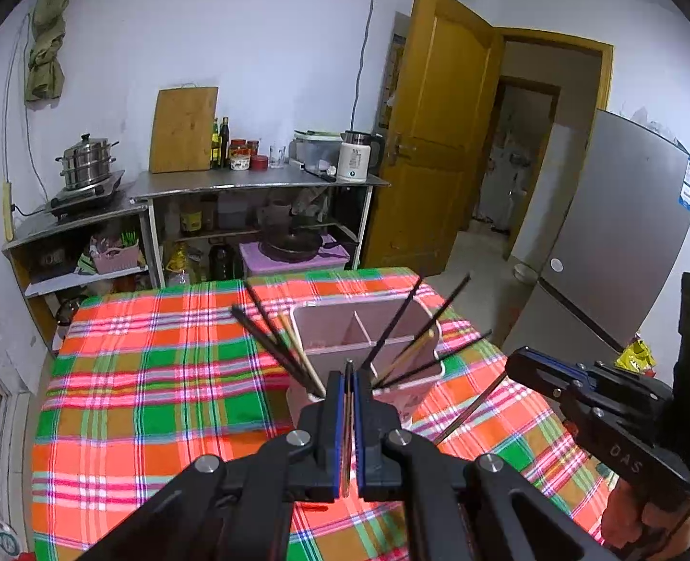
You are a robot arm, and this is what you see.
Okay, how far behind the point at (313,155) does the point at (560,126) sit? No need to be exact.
0.5 metres

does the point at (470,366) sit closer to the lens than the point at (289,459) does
Nope

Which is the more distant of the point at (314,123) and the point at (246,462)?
The point at (314,123)

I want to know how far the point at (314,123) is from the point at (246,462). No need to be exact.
1.7 metres

